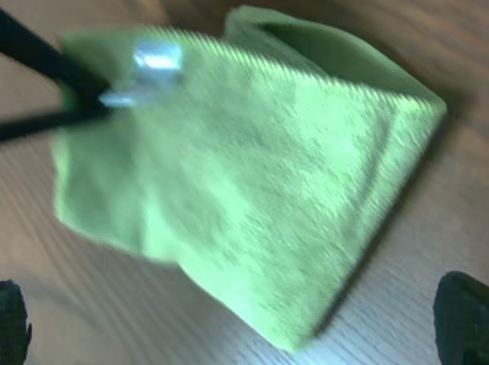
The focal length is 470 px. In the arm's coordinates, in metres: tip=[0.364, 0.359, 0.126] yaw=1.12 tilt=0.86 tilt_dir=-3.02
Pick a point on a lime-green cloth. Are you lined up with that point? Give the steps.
Lime-green cloth: at (234, 180)
Going straight down, the gripper lands at: (383, 291)
Error right in the picture ~ -0.054 m
Error up in the picture ~ 0.048 m
Picture right, in the arm's axes = (cos(yaw), sin(yaw)) = (cos(1.12), sin(1.12)) = (0.436, 0.900)
Picture up, in the arm's axes = (-sin(yaw), cos(yaw)) = (-0.900, 0.436)
Move = error right * picture right + error up * picture up = -0.054 * (0.436, 0.900) + 0.048 * (-0.900, 0.436) = (-0.067, -0.028) m
New position = tip + move = (0.364, 0.359) + (-0.067, -0.028) = (0.297, 0.331) m
Distance to move = sqrt((-0.067)**2 + (-0.028)**2) = 0.073 m
Lined up (within 0.02 m)? 0.073 >= 0.02, so no
